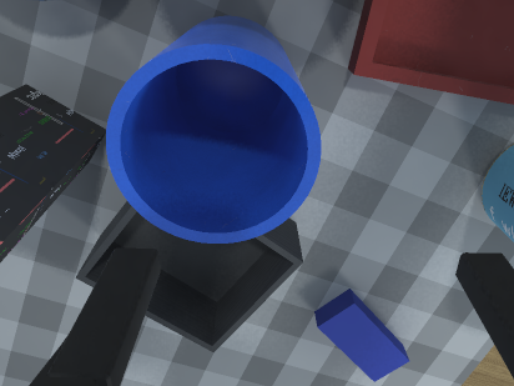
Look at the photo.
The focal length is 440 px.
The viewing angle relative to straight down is 27°.
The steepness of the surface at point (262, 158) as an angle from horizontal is 89°.
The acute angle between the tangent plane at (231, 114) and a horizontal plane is 0°.
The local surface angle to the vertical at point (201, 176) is 0°.
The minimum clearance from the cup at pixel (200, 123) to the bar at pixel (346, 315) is 13 cm.
